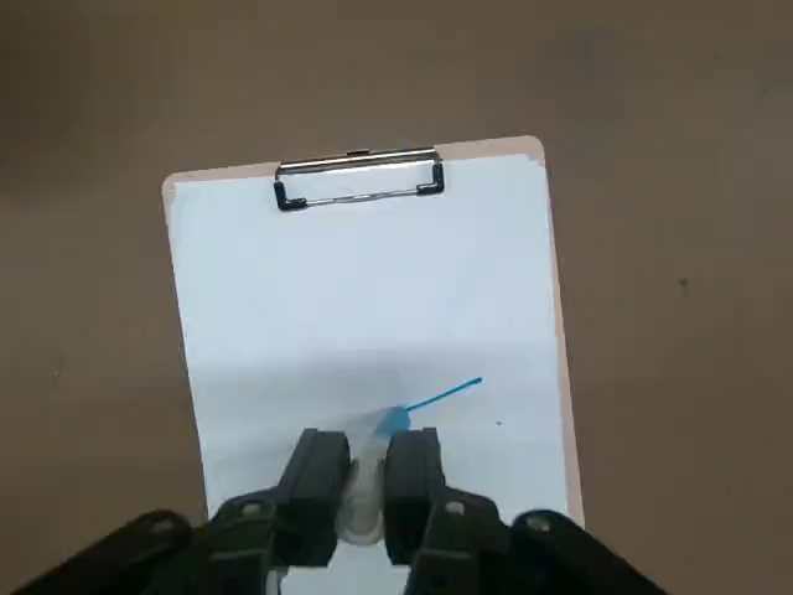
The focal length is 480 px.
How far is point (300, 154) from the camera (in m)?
0.275
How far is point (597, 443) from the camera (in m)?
0.298
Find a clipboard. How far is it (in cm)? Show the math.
Pixel: (351, 284)
Opposite edges: (187, 367), (562, 327)
Size in the image = sqrt((562 - 187)^2 + (367 - 327)^2) = 377 px
Physical size ≈ 22.1 cm
Distance = focal length * physical size / size in the image = 480 * 22.1 / 377 = 28.1 cm
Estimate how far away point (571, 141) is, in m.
0.291
